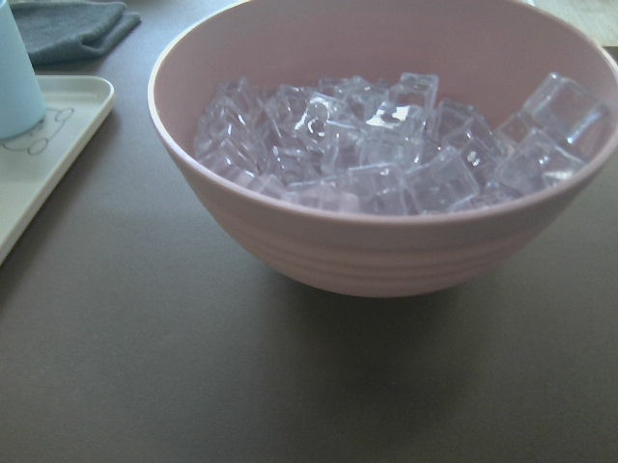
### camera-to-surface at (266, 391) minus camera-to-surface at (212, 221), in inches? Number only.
-2.5

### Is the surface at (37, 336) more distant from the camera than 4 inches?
yes

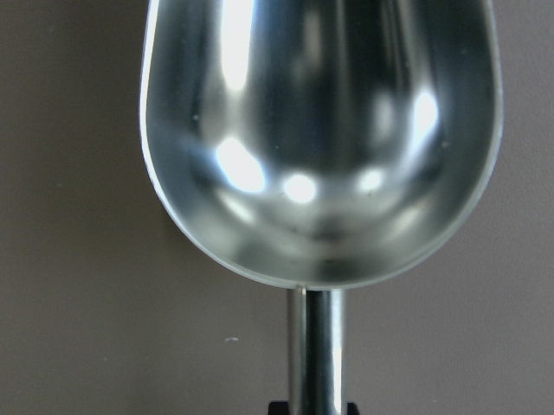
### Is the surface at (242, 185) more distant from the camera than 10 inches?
no

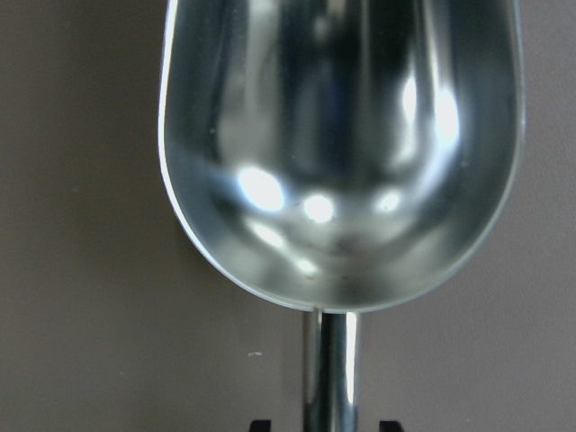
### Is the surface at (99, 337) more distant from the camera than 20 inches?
no

